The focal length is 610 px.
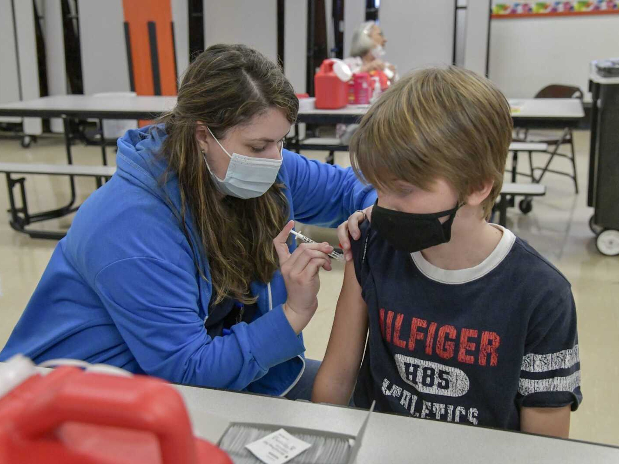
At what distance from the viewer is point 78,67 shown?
7250 mm

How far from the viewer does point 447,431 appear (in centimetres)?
80

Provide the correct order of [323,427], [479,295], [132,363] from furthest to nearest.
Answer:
1. [132,363]
2. [479,295]
3. [323,427]

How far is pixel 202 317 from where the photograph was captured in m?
1.25

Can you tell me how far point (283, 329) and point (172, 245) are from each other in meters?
0.26

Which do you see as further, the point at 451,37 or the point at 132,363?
the point at 451,37

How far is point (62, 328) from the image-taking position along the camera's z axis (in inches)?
45.9

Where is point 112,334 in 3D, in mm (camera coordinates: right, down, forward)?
(-377, 195, 1175)

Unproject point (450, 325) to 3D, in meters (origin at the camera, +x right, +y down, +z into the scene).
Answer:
(0.24, 0.16, 1.02)

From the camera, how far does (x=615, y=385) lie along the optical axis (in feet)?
6.99

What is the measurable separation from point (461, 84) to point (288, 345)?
1.85ft

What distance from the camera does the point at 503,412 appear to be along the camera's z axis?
1.02m

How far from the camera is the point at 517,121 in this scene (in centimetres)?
319

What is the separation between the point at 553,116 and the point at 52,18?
231 inches

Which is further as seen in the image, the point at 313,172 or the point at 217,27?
the point at 217,27

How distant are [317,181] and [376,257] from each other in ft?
1.91

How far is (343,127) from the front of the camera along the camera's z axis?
4837mm

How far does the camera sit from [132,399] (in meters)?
0.43

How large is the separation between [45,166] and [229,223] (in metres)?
3.22

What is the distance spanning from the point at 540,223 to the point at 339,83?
5.29 feet

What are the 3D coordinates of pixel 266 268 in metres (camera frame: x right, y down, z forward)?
(-0.10, 0.08, 1.37)

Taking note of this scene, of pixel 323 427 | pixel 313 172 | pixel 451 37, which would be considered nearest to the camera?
pixel 323 427

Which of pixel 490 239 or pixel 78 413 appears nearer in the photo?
pixel 78 413
